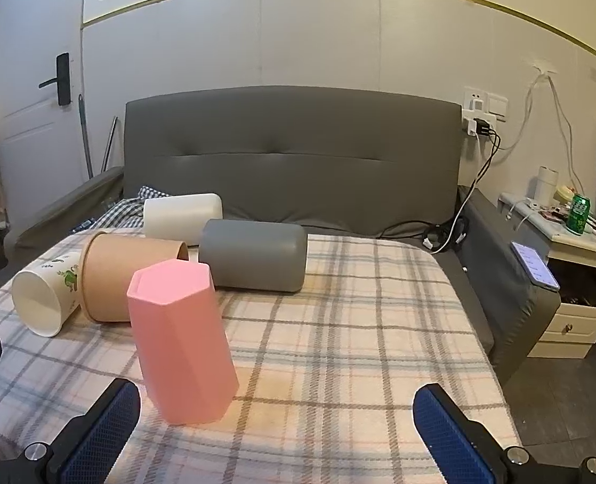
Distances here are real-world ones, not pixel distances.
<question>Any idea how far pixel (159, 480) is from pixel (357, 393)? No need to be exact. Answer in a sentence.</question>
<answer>The direct distance between pixel (159, 480) and pixel (357, 393) works out to 147 mm.</answer>
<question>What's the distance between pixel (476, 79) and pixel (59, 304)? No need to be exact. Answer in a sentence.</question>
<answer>The segment joining pixel (476, 79) and pixel (59, 304) has a length of 1223 mm.</answer>
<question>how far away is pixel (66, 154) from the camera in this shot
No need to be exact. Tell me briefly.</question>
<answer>From the lens, pixel (66, 154) is about 1221 mm away.</answer>
